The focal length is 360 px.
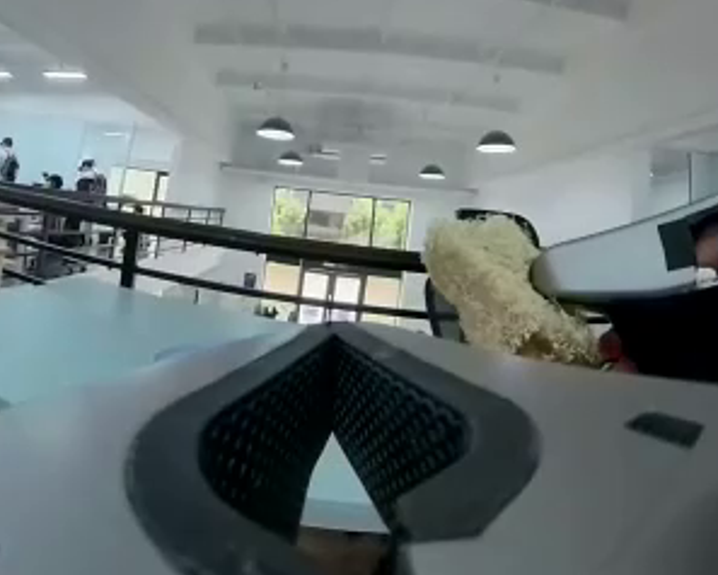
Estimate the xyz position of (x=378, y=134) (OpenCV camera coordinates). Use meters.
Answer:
(0.488, -2.940, 6.867)

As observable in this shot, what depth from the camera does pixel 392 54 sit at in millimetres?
4621

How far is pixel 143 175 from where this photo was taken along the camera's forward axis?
4.857m

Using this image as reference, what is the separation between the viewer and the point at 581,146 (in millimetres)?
5024

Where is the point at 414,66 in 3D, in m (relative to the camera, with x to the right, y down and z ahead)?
(1.047, -3.308, 5.085)

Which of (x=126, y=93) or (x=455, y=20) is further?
(x=455, y=20)

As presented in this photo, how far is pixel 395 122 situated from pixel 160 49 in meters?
4.670

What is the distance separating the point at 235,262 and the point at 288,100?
3.783 meters

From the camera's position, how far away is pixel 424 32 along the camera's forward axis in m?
4.327

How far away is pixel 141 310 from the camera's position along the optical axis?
0.999 meters

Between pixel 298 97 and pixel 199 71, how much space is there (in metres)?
2.116

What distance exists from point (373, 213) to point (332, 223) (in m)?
0.836

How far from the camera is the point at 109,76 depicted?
2638 mm

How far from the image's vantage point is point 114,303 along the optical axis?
38.63 inches

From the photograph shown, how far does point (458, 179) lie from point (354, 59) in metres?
3.527

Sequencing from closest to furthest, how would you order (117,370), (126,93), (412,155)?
(117,370) < (126,93) < (412,155)

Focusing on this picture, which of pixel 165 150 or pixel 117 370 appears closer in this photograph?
pixel 117 370

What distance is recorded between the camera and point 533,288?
198mm

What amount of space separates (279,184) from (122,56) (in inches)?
174.91

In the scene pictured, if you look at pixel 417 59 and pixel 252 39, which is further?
pixel 417 59

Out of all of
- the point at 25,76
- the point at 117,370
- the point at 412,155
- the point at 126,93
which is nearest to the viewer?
the point at 117,370

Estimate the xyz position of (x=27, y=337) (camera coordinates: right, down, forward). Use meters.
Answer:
(-0.665, 0.167, 0.599)

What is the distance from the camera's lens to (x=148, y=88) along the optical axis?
3.463 meters
